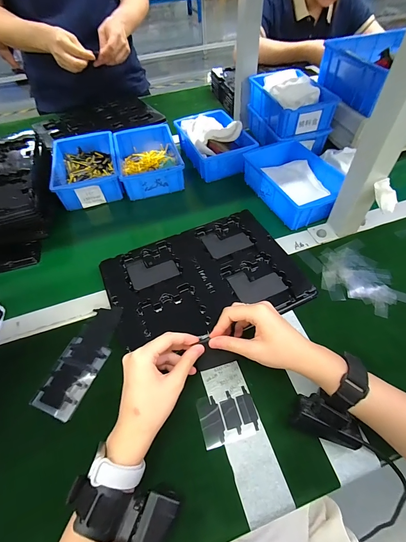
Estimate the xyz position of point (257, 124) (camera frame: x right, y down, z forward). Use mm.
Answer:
(143, -384, 710)

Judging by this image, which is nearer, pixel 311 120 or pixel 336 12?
pixel 311 120

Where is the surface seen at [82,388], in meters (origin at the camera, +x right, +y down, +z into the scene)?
(-0.161, 0.158, 0.370)

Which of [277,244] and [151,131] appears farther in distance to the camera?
[151,131]

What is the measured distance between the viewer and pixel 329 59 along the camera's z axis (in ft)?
2.03

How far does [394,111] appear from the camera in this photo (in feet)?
1.08

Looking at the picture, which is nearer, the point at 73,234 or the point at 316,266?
the point at 316,266

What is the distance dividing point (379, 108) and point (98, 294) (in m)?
0.49

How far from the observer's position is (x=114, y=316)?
421 millimetres

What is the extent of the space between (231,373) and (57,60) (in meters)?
0.86

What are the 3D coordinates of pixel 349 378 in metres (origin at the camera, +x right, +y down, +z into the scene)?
(0.159, 0.116, 0.293)

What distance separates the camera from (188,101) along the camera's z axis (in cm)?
90.9

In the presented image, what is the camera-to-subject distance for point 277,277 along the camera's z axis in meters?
0.44

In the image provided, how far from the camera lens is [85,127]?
0.81 metres

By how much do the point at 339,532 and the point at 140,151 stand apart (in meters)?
0.84

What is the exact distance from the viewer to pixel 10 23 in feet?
2.28

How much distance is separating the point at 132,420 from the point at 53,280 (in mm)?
462

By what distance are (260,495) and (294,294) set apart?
251mm

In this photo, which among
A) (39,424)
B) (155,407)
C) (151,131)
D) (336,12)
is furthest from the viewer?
(336,12)

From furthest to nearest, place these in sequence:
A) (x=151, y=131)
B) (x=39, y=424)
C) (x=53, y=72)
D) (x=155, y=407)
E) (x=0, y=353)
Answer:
(x=53, y=72) > (x=151, y=131) > (x=0, y=353) > (x=39, y=424) > (x=155, y=407)

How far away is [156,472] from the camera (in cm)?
30.4

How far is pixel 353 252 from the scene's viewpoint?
48.6cm

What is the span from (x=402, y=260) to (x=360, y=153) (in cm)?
20.8
